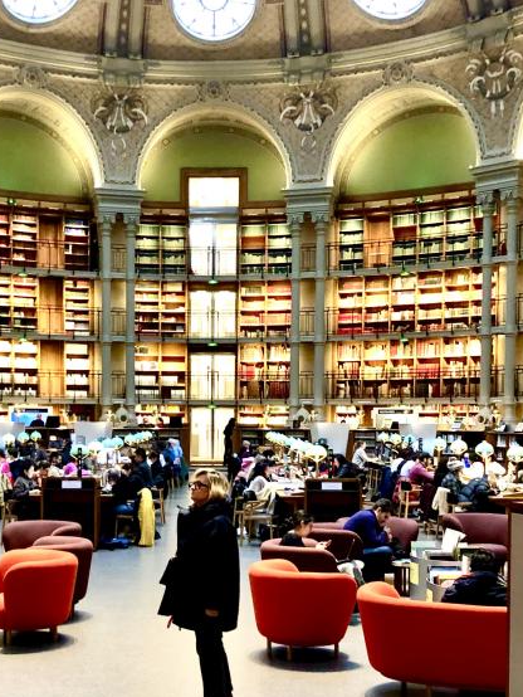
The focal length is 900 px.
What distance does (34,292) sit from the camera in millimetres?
24146

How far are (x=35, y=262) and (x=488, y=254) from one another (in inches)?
454

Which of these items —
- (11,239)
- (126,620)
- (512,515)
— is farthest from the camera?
(11,239)

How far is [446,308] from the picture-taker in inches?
940

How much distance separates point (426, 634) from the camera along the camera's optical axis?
542 cm

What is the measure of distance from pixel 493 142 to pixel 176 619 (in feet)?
65.6

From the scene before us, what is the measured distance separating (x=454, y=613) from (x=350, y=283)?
20.0 m

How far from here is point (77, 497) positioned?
12.1 m

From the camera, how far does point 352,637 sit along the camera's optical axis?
23.7 feet

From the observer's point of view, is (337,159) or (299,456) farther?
(337,159)

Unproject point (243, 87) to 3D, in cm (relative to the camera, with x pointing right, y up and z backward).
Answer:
(-55, 687, -2532)

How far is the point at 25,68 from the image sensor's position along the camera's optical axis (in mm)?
23482

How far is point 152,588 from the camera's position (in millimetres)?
9278

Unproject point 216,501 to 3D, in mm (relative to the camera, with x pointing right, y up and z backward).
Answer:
(-264, -905, -5291)

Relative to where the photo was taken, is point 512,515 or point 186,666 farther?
point 186,666

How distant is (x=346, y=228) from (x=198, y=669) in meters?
20.0

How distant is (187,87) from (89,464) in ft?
46.0

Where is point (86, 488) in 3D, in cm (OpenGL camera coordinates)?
(-238, -190, -1201)

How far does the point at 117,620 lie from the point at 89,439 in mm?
12923

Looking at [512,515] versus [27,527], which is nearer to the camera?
[512,515]

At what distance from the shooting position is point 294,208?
25.0m

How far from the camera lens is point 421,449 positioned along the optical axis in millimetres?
15375

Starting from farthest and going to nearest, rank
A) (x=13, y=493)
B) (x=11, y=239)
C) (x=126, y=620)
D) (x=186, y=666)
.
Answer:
(x=11, y=239)
(x=13, y=493)
(x=126, y=620)
(x=186, y=666)
